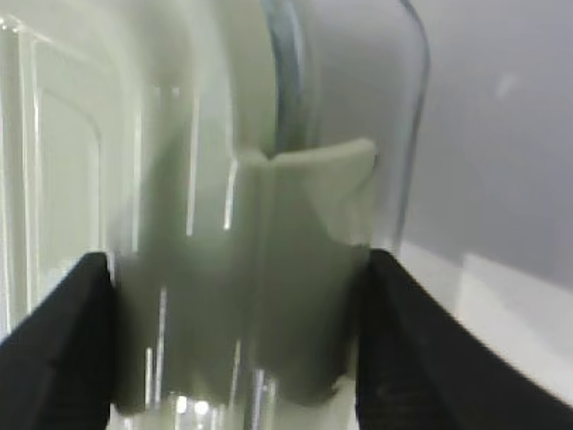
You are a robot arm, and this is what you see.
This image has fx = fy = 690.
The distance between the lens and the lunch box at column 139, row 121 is 8.8cm.
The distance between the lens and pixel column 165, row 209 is 9.0cm.
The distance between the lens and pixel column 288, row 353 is 9.4cm.
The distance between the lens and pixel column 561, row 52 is 11.5cm.
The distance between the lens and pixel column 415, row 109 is 13.8cm.
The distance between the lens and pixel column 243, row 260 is 8.7cm.
